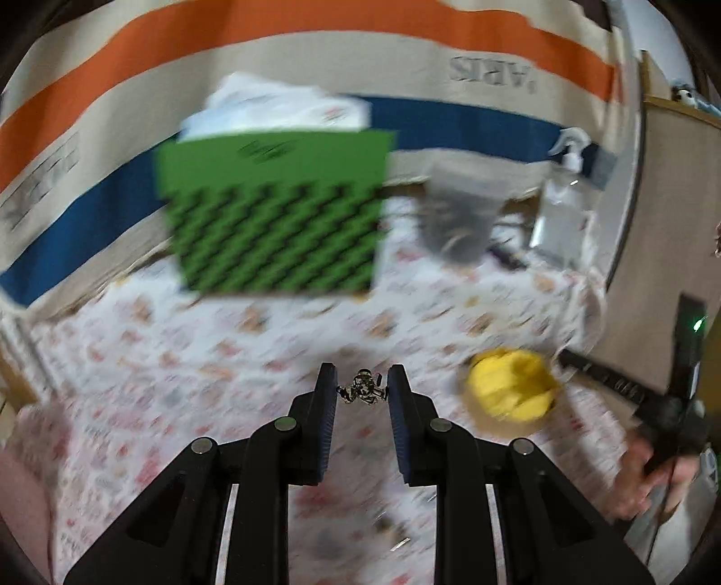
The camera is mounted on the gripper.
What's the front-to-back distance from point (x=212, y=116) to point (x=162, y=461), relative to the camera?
3.3 centimeters
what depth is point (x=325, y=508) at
19.4 centimeters
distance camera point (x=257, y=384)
30.4 centimeters
